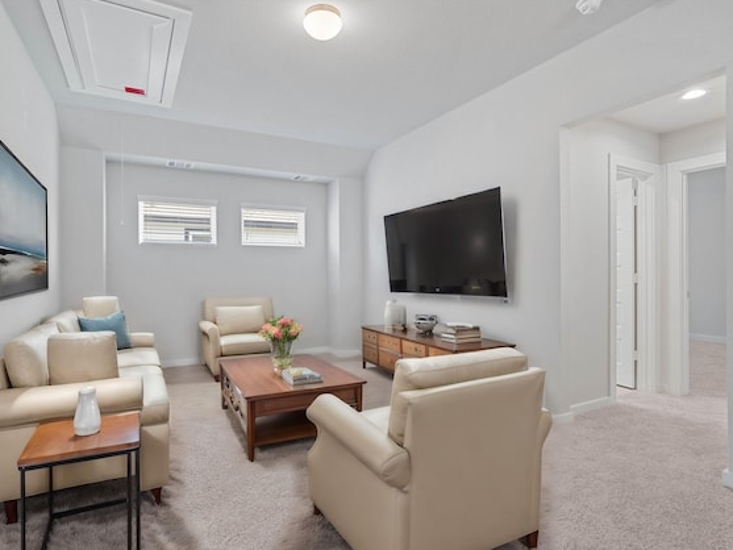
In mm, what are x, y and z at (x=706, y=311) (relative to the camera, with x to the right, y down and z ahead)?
(5883, 629, 7515)

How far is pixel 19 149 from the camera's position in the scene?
277cm

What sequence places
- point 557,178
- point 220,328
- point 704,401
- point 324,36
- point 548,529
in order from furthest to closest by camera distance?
point 220,328 → point 704,401 → point 557,178 → point 324,36 → point 548,529

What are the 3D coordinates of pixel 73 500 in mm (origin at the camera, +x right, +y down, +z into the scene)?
(-1549, 1190, 2108)

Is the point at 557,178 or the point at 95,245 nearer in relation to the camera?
the point at 557,178

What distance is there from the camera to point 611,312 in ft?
12.5

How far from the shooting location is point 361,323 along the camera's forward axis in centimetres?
611

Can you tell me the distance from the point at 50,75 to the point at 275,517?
3.86m

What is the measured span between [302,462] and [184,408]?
157cm

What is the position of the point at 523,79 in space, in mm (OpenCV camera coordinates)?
(1332, -1672, 3622)

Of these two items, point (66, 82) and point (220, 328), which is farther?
point (220, 328)

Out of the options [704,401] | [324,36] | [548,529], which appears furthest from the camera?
[704,401]

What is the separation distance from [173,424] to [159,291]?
8.17 ft

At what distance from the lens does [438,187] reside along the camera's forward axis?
4.59m

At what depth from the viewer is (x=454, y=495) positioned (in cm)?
155

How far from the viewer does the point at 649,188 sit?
14.1 ft

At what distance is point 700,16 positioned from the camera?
252 centimetres

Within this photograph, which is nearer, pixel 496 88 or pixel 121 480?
pixel 121 480

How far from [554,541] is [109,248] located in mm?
5301

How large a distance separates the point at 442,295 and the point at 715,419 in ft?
8.09

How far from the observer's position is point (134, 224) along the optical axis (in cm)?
510

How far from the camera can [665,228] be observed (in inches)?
168

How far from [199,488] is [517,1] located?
347 cm
